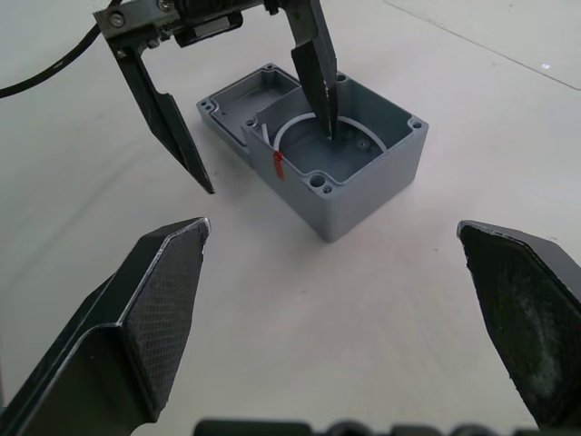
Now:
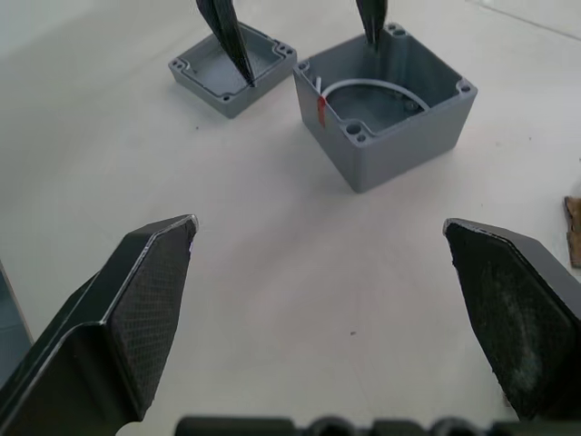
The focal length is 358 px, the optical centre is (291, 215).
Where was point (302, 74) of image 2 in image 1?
moved
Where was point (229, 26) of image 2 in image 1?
moved
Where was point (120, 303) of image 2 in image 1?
on the gripper
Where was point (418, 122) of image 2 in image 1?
moved
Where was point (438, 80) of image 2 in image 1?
moved
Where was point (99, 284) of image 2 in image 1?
on the gripper
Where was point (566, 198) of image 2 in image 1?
out of view
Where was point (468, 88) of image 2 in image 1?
moved
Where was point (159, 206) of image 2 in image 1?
hidden
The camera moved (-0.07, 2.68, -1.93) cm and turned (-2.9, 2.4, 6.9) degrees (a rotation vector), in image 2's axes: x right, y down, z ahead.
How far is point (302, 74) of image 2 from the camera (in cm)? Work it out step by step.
Same point in image 1: it moved, so can't triangulate
Depth by eye ~ 21.5 cm
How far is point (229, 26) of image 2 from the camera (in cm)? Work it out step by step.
Same point in image 1: it moved, so can't triangulate
Depth by eye ~ 17.5 cm
